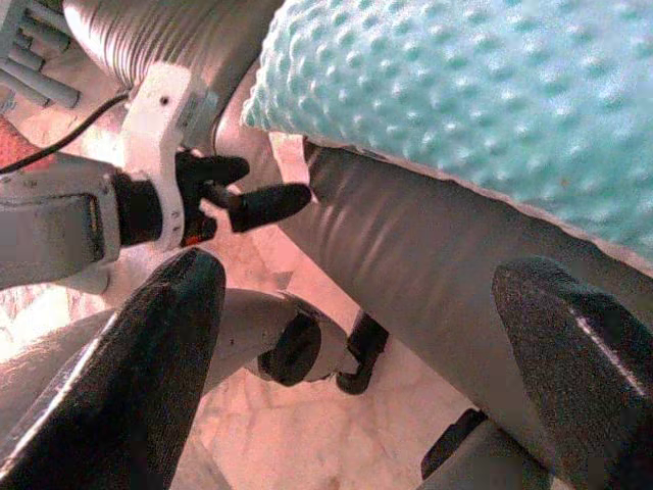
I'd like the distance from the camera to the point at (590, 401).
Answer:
0.068 m or so.
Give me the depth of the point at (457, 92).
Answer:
It's about 0.195 m away.
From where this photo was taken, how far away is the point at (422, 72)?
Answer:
Close to 0.204 m.
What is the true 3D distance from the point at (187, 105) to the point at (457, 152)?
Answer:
It comes to 0.172 m.
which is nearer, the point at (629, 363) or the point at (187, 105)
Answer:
The point at (629, 363).
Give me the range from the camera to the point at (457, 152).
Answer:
0.207 m from the camera.
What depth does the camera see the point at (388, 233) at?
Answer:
The camera is 0.322 m from the point at (388, 233).
